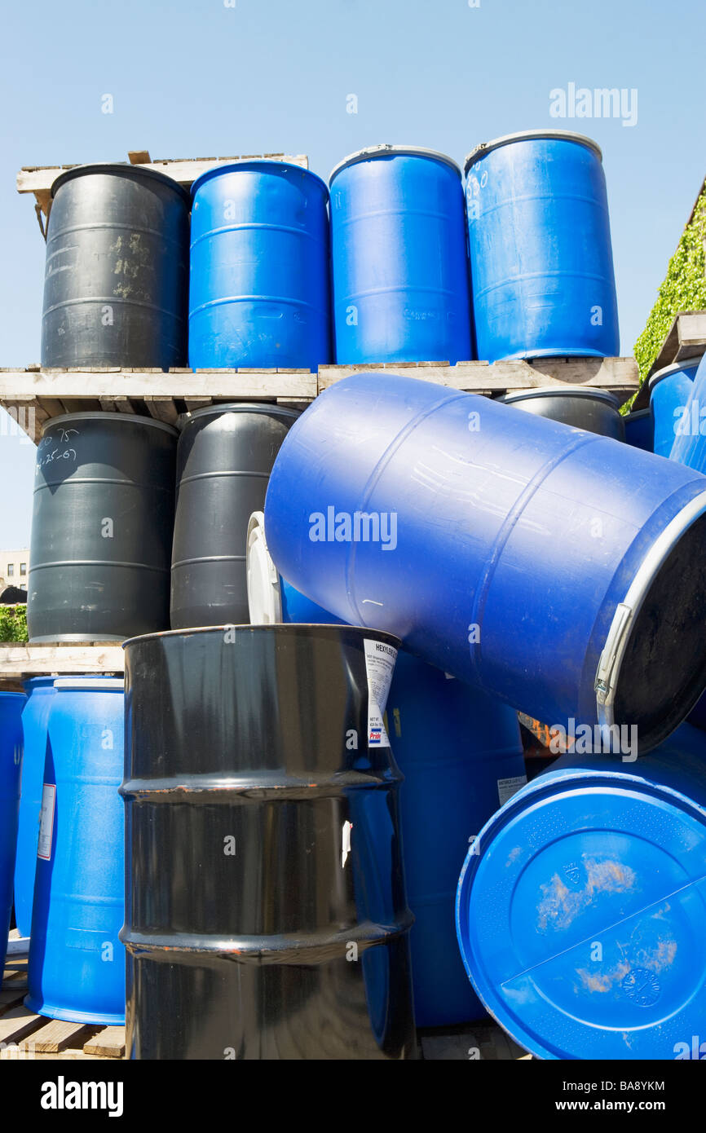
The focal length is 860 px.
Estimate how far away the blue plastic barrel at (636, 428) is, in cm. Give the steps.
Edges: (647, 409), (649, 452)
Physical size ≈ 23.7 cm
Apparent size = √((649 - 647)² + (452 - 409)²) = 43 px
Distance from the camera = focal length · physical size / apparent size = 860 · 23.7 / 43 = 474.0 cm
